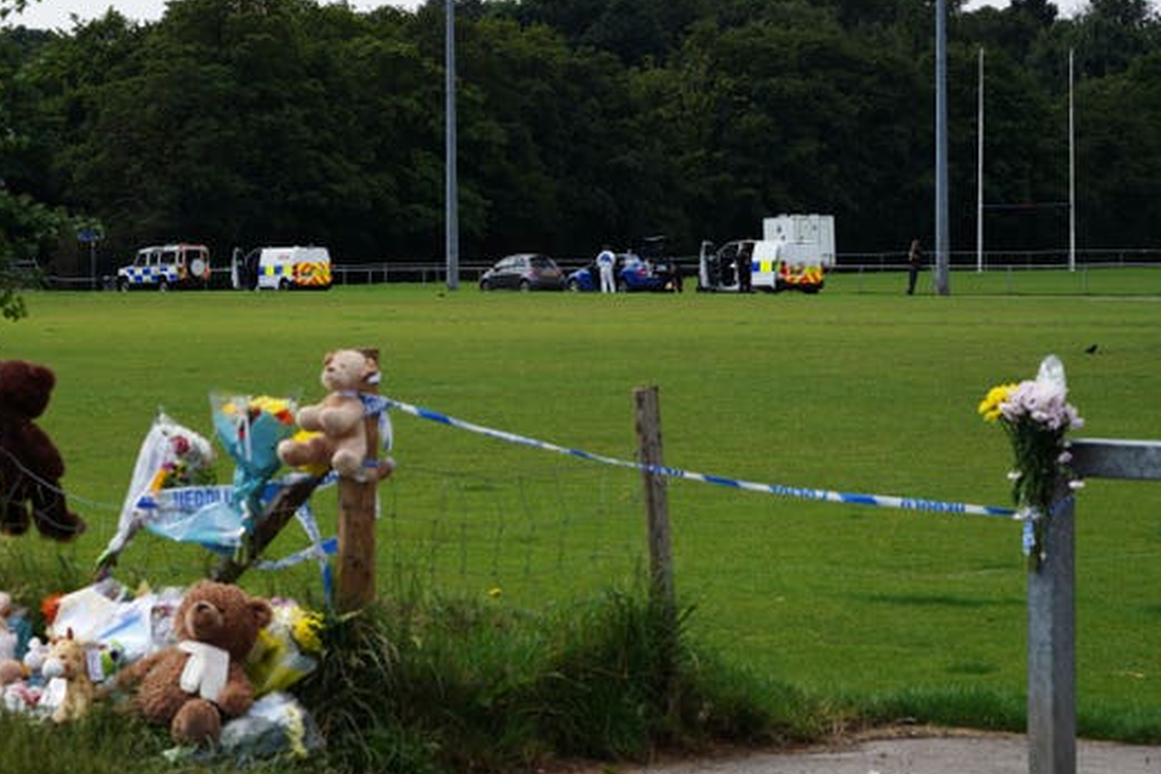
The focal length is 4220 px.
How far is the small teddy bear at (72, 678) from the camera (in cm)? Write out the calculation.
Edge pixels: (65, 635), (74, 720)
Actual span ≈ 30.4 cm
Span in the image = √((74 − 65)² + (720 − 635)²) = 85 px
Distance from the camera = focal length × actual span / span in the image = 4220 × 30.4 / 85 = 1509.3 cm
